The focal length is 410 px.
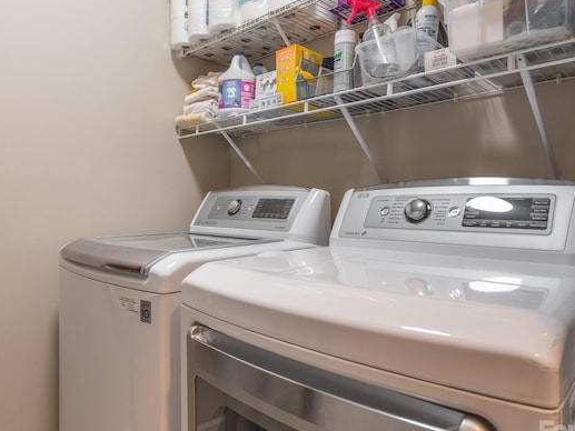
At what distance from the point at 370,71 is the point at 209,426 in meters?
0.94

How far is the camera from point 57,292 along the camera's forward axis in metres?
1.46

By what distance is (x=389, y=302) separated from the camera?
0.55 m

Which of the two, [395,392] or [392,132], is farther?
[392,132]

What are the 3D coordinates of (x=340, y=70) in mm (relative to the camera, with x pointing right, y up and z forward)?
(160, 432, 1208)

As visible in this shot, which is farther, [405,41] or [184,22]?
[184,22]

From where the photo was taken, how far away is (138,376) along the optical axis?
3.07ft

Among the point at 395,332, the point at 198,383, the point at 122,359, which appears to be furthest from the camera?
the point at 122,359

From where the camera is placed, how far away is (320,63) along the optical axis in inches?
56.7

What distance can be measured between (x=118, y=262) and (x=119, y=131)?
0.82 meters

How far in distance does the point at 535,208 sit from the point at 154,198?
1.40 m

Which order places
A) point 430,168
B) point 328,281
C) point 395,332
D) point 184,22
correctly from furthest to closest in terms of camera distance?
point 184,22 > point 430,168 > point 328,281 > point 395,332

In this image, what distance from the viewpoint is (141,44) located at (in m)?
1.69

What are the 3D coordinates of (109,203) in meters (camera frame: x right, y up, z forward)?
(-0.69, 0.04, 1.59)

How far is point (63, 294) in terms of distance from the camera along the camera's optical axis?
1.26m

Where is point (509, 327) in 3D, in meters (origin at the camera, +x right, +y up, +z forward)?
(0.25, -0.12, 0.44)

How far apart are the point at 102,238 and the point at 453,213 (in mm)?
1066

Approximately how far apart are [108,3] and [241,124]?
2.30 feet

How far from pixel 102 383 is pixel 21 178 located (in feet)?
2.53

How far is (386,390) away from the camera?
1.67 feet

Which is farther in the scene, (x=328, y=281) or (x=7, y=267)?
(x=7, y=267)

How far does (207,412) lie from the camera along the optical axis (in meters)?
0.82

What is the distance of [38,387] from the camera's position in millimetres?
1422
